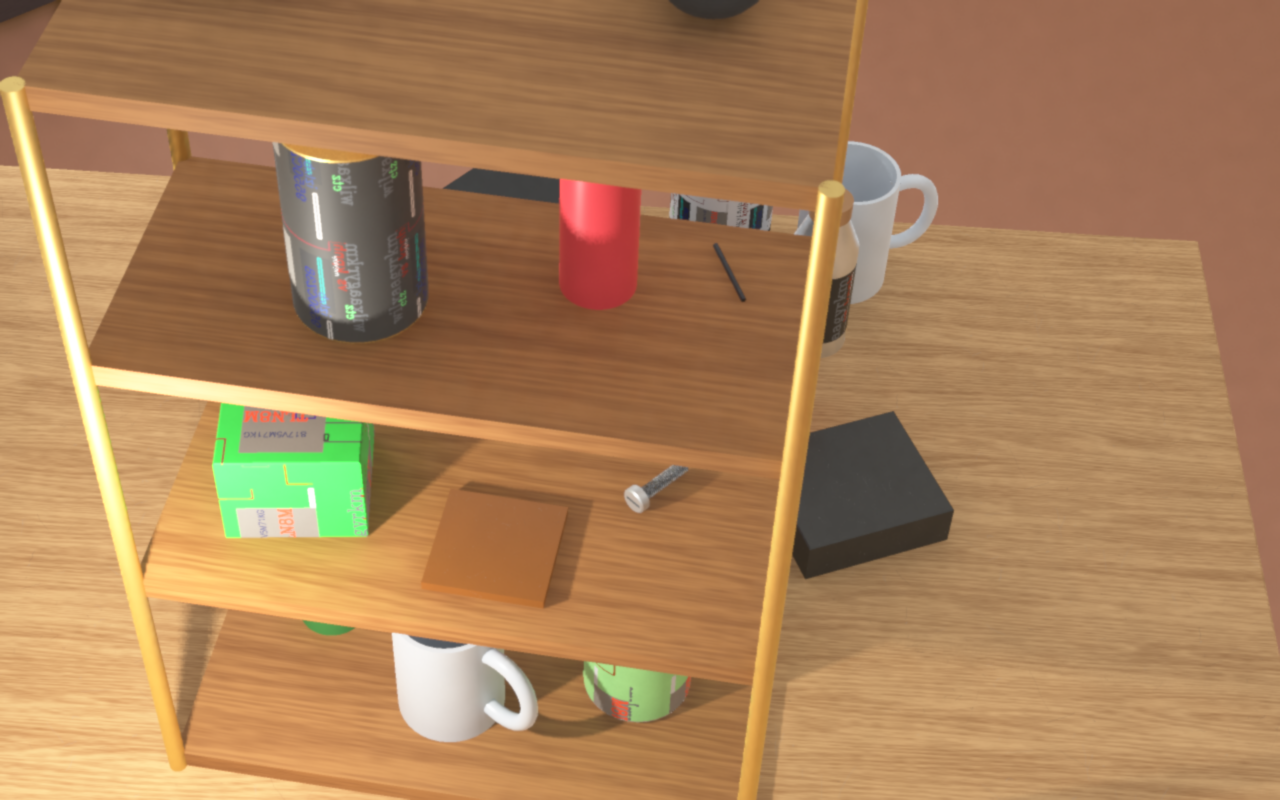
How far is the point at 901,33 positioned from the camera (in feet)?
9.163

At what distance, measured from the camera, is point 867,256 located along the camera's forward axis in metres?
1.460

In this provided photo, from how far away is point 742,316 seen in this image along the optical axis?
0.987 m

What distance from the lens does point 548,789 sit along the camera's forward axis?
3.888ft

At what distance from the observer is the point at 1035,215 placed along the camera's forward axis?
2543 millimetres

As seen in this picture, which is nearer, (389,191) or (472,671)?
(389,191)

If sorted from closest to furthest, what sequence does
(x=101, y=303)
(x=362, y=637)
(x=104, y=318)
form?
1. (x=104, y=318)
2. (x=362, y=637)
3. (x=101, y=303)

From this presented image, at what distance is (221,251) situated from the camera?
100.5 centimetres

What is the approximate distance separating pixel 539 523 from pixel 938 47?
182.5cm

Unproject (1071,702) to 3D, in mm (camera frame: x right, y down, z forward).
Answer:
(270, 190, 1256)

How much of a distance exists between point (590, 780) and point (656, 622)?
17.0cm

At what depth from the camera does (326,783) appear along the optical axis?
1.193 m

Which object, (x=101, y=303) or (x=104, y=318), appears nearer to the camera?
(x=104, y=318)

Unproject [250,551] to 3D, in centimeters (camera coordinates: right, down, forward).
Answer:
(-21.1, 8.2, 108.7)

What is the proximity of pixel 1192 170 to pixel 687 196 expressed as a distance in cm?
136.4

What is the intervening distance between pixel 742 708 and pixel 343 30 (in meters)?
0.542

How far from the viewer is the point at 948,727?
1240 millimetres

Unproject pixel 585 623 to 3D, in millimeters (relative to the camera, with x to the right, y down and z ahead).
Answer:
(-29, 118, 1062)

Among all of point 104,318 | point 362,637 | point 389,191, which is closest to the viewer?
point 389,191

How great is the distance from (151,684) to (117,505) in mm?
158

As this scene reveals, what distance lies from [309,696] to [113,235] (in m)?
0.465

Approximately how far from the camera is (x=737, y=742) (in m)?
1.212

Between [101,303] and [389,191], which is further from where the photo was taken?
[101,303]
